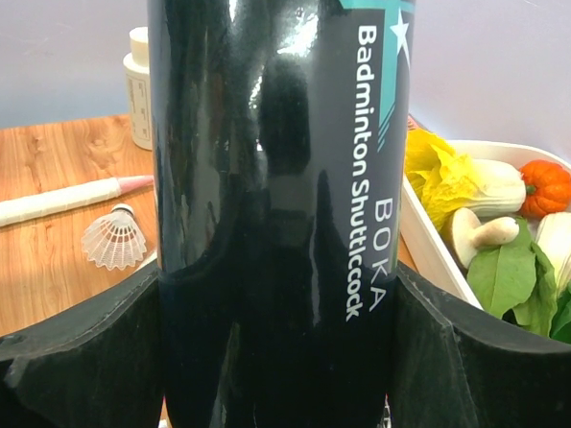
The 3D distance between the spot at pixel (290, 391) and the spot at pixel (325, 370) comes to 0.9 centimetres.
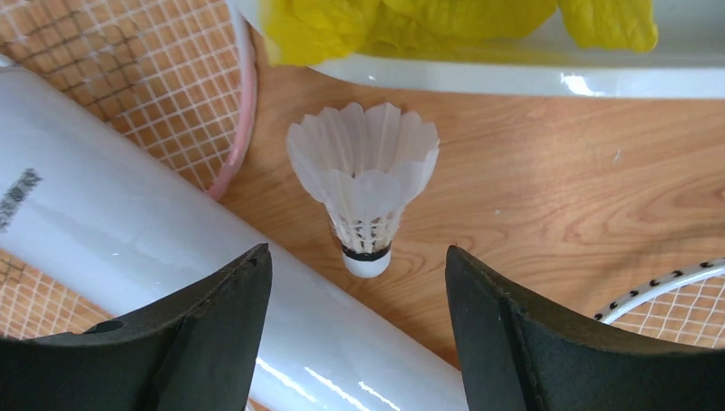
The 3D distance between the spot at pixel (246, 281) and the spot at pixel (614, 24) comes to 13.5 centimetres.
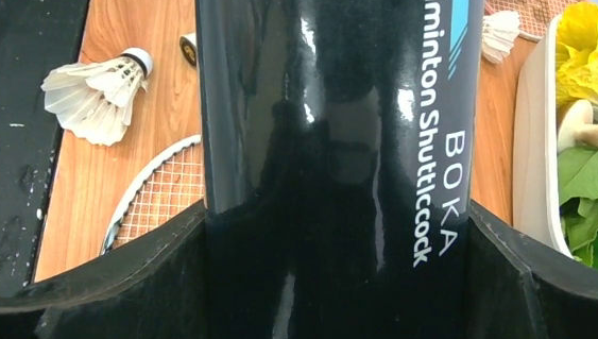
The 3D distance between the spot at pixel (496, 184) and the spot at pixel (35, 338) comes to 50.4 centimetres.
